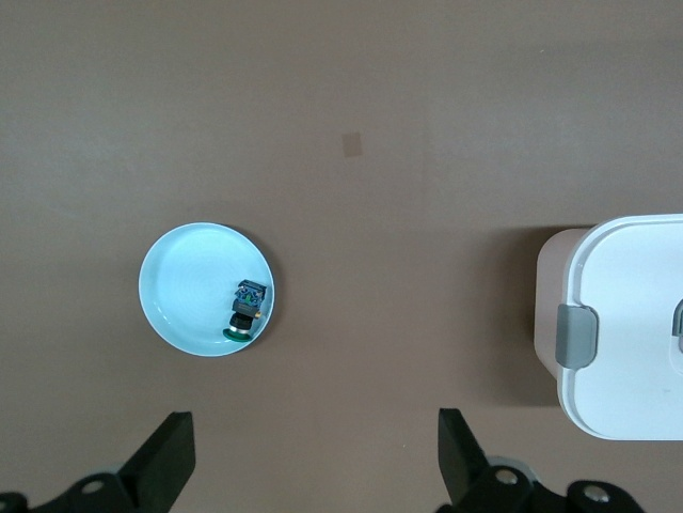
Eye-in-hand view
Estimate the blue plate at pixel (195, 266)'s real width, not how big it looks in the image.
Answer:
About 18.3 centimetres
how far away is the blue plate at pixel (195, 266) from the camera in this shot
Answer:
About 56.7 centimetres
